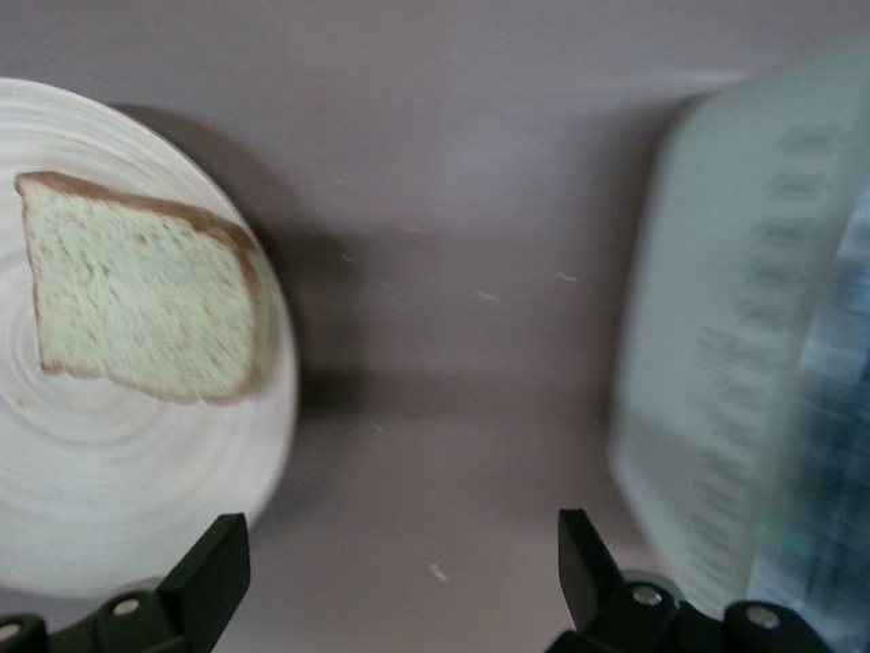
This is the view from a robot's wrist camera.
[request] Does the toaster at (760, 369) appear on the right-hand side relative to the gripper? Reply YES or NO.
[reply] YES
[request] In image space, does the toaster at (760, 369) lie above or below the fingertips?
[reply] above
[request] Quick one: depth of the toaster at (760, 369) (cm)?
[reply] 16.1 cm
